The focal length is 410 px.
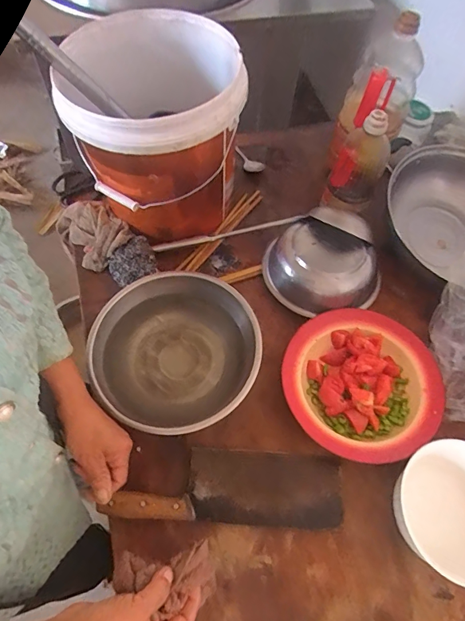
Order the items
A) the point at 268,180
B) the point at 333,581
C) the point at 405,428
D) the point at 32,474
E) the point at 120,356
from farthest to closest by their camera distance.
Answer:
the point at 268,180, the point at 120,356, the point at 405,428, the point at 333,581, the point at 32,474

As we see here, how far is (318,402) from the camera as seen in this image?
58.9 centimetres

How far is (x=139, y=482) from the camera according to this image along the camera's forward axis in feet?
1.85

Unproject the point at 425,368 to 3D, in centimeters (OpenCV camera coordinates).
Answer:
(27.7, 8.3, 59.0)

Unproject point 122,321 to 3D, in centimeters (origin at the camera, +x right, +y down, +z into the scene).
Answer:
(-17.3, 1.7, 65.5)

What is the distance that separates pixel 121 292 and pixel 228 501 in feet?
1.07

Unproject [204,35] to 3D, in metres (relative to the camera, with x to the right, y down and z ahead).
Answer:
(-0.042, -0.408, 0.622)

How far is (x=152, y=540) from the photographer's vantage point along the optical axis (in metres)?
0.53

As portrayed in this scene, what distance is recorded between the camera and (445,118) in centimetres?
78.7

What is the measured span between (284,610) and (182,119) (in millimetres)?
621

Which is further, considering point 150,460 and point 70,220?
point 70,220

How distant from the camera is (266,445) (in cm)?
57.3

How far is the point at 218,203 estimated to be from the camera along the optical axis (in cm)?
70.1

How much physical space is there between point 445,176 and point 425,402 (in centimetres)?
37.3

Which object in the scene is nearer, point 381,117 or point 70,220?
point 381,117

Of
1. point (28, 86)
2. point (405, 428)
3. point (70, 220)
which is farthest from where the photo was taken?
point (28, 86)

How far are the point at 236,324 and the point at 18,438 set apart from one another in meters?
0.36

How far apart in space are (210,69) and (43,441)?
582mm

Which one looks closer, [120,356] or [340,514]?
[340,514]

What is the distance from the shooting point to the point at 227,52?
0.61m

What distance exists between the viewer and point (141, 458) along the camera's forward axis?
57.3cm

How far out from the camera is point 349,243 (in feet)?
2.04

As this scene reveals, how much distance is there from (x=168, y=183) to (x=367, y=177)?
0.31m
